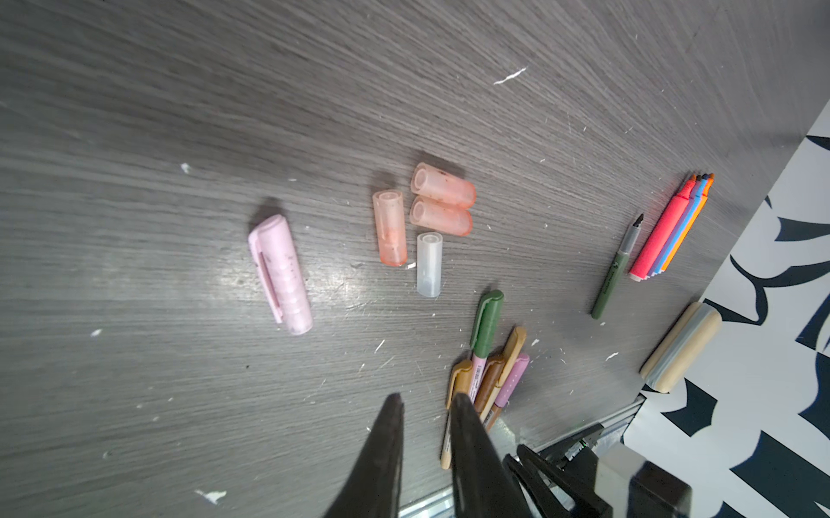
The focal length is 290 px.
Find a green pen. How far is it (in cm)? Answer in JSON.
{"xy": [620, 260], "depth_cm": 31.1}
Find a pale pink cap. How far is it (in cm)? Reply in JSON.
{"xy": [433, 184], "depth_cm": 15.1}
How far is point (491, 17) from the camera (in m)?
0.145
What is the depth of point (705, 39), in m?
0.245
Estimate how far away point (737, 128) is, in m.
0.351
